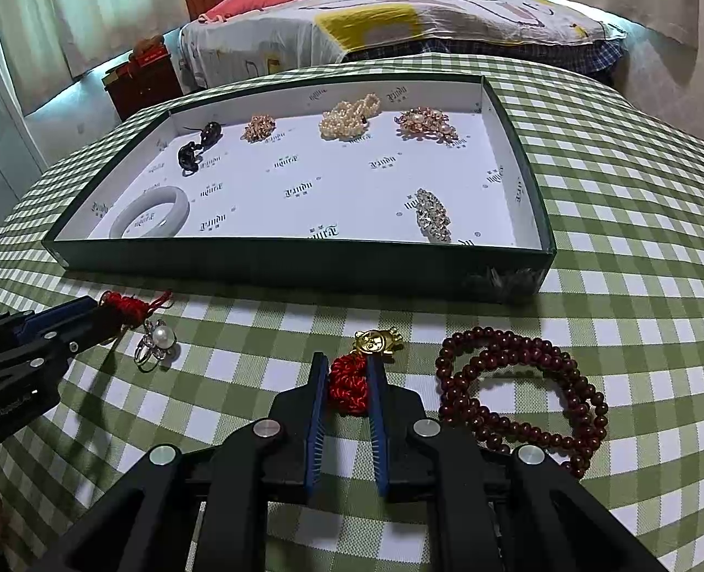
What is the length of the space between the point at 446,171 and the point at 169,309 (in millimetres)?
184

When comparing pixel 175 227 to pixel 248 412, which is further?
pixel 175 227

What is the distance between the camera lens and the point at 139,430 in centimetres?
12.1

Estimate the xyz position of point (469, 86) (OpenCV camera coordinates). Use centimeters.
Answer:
(10.0, -16.8, 23.8)

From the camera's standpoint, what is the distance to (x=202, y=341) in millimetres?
148

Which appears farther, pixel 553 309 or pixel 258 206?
pixel 258 206

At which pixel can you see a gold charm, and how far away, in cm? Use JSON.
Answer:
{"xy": [375, 341], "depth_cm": 13.4}

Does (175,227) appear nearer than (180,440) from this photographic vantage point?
No

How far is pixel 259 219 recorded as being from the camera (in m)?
0.20

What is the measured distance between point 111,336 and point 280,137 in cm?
20.4

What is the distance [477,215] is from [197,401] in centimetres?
16.8

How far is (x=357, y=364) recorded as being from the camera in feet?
0.41

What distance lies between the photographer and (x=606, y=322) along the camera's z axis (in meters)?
0.12

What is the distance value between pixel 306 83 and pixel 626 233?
0.28m

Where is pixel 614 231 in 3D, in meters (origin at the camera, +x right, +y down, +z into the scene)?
(0.158, -0.032, 0.156)

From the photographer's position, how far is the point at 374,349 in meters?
0.13

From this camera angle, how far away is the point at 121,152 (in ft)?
0.82

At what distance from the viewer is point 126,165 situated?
10.17 inches

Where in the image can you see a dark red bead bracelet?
(480, 335)
